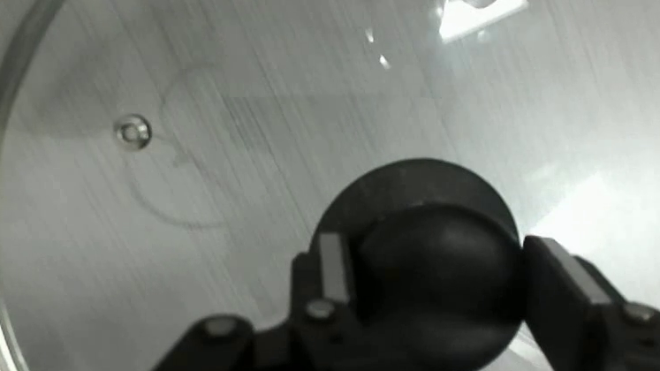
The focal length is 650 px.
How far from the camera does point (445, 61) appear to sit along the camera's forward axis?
1.010 ft

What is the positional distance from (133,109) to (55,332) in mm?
119

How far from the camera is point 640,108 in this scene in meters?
0.32

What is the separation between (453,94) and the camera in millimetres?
311

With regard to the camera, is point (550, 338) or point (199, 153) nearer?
point (550, 338)

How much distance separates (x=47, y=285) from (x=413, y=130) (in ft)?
0.63

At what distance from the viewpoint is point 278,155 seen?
12.20 inches

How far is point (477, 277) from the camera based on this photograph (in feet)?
0.49

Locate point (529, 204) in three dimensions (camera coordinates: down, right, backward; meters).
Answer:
(0.010, 0.099, -0.325)

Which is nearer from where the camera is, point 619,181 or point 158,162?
point 158,162

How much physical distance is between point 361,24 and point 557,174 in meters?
0.12

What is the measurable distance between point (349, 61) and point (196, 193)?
0.10 meters

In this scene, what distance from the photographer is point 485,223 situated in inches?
6.00

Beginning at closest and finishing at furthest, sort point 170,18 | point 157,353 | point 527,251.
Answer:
point 527,251, point 170,18, point 157,353

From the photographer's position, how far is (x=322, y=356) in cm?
11.0

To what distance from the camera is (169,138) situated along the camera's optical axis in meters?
0.30

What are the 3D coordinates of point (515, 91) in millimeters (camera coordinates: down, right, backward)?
(-45, 88, -313)

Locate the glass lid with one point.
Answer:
(323,79)
